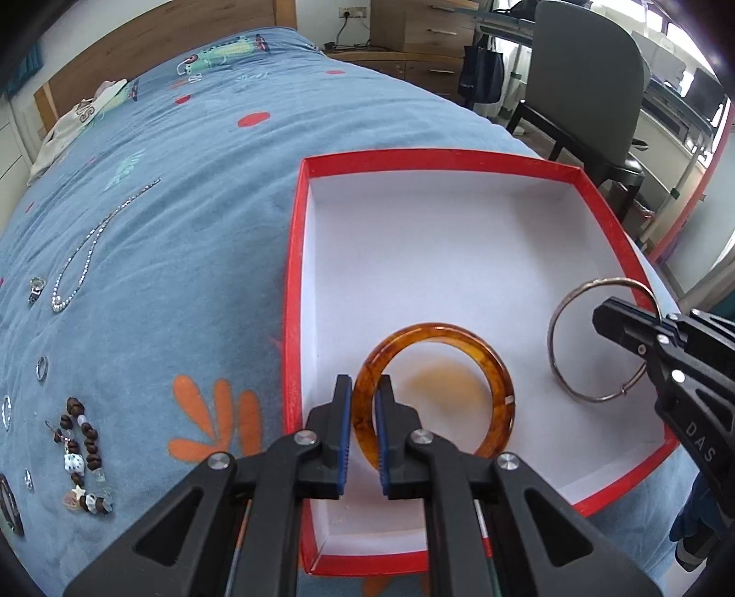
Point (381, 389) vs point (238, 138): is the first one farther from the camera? No.
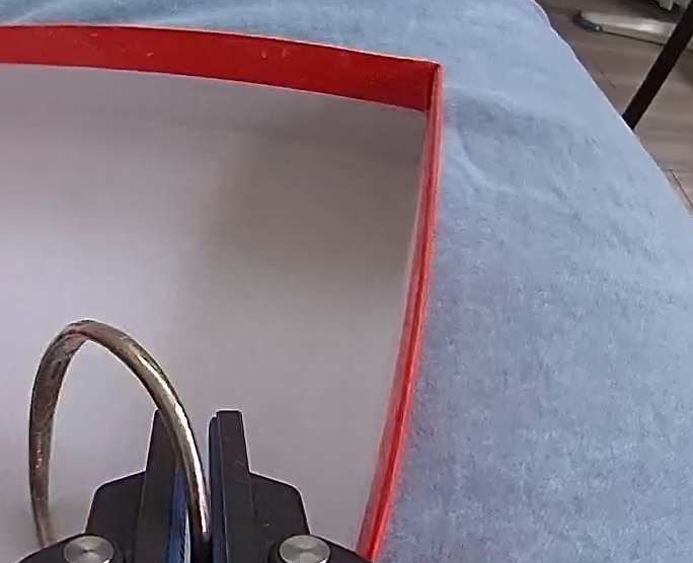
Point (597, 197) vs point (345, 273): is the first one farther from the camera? Yes.
